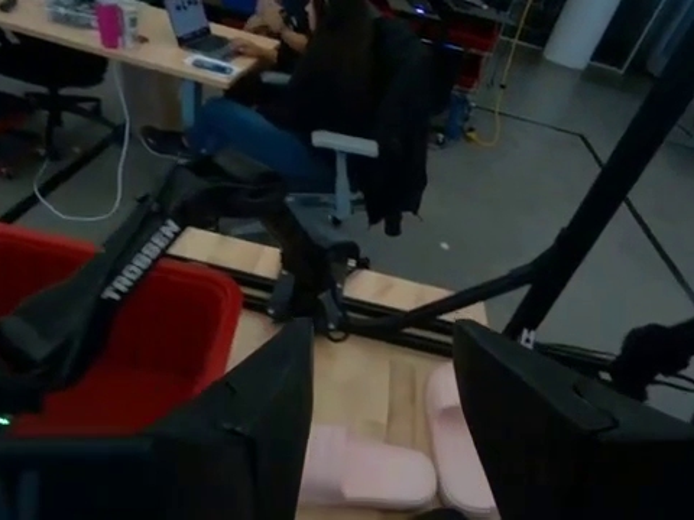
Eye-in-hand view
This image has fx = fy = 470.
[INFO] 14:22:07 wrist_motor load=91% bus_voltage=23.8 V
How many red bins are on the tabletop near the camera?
One red bin
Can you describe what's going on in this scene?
A black robot arm reaches over a light wooden tabletop that holds a red bin and a pair of slippers. Behind it, someone sits in an office chair at a desk with a laptop. The room has a grey floor with cables and dark lines running across it.
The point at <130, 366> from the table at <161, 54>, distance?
167 cm
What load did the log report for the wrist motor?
The log reported a wrist motor load of 91%.
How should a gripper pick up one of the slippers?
Grip it gently by the strap or the side edges, since it looks soft and could bend if squeezed hard.
